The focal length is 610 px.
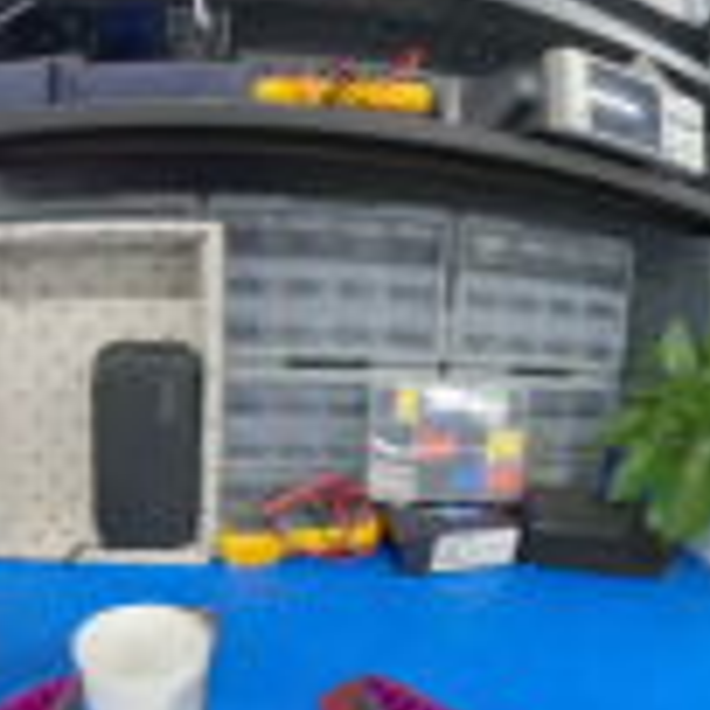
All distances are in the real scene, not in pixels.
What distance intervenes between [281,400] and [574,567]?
39.9cm

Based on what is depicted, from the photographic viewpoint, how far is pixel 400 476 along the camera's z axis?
27.06 inches

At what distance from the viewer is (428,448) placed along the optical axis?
27.16 inches

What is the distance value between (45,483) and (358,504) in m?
0.368

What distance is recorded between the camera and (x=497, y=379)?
738 mm

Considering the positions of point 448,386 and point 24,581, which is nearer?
point 24,581

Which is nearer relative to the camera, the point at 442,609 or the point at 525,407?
the point at 442,609

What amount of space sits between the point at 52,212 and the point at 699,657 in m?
0.822

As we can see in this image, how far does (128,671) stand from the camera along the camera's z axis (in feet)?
1.219

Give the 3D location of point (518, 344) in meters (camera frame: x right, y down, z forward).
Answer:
(0.210, -0.018, 0.757)

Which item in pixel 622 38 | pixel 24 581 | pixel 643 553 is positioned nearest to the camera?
pixel 24 581

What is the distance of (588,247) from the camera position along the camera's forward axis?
0.757 metres

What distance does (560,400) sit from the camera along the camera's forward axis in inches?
31.02

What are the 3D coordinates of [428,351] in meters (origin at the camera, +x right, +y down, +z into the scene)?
(0.088, -0.006, 0.728)

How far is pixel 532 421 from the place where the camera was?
783 millimetres

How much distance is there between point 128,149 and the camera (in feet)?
2.290

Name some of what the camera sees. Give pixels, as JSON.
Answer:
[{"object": "white cup", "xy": [142, 678]}]

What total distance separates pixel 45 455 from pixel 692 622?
0.764 m
